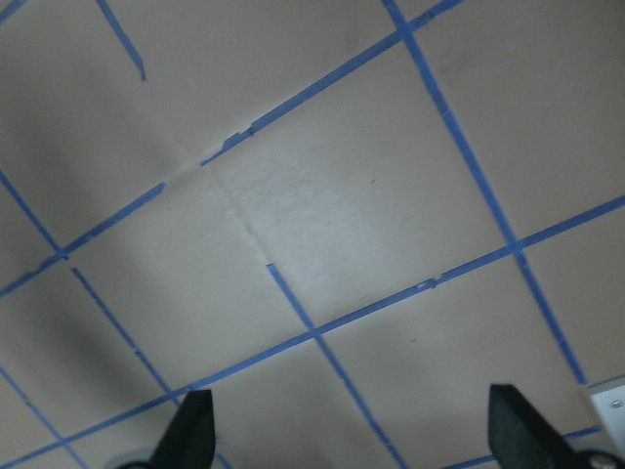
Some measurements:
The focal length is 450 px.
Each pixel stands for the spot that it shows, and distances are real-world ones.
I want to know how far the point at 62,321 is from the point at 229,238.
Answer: 28.9 cm
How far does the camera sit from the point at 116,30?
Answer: 46.3 cm
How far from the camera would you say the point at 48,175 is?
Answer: 54.1 cm
